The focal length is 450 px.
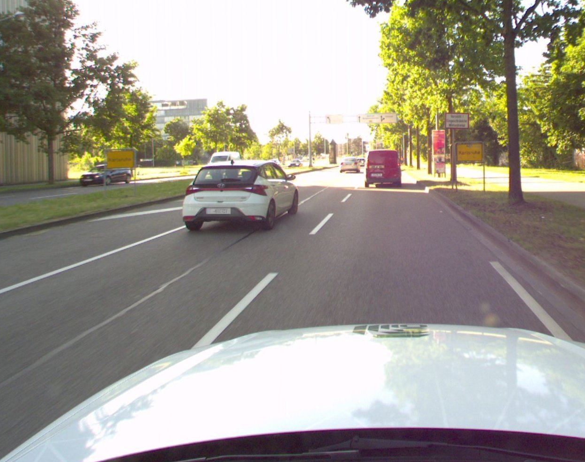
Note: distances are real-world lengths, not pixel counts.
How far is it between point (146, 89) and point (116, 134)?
475 cm

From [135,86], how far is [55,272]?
32549mm

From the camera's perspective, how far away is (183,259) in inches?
287

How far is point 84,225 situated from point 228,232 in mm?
3846

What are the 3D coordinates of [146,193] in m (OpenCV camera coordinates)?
(-5.24, -1.50, 18.43)

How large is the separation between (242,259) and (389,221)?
13.9ft

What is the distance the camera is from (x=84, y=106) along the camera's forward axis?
1372 inches

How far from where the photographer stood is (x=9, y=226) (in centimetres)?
1042

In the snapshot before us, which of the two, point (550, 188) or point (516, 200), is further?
point (550, 188)

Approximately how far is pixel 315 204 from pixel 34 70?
989 inches

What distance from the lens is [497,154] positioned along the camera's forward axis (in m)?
49.3

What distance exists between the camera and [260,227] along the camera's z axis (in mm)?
9025

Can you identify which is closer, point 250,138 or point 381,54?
point 381,54

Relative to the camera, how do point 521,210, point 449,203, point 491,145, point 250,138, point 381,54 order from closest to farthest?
point 521,210 → point 449,203 → point 381,54 → point 491,145 → point 250,138

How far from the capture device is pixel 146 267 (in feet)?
22.8

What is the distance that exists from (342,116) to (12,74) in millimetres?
33237

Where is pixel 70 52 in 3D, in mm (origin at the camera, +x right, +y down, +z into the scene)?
(-14176, -11641, 31663)

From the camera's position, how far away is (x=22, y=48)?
32.8 meters

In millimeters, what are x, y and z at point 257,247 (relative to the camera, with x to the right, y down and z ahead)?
(-536, 241, 8312)

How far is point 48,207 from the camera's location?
1425 centimetres

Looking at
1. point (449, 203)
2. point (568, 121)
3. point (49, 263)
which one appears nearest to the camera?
point (49, 263)

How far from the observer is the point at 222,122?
6306 centimetres

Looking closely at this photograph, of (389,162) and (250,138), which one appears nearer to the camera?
(389,162)
